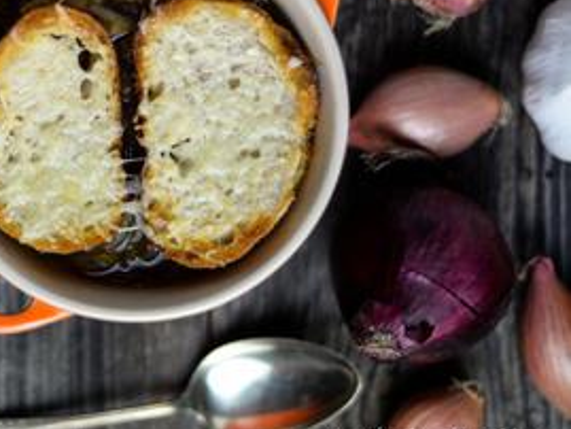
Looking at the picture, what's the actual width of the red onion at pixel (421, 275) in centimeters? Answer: Around 5.9 centimetres.
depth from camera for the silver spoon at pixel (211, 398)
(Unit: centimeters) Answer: Around 64.5 centimetres.
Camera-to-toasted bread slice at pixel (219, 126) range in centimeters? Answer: Around 59.5 centimetres.
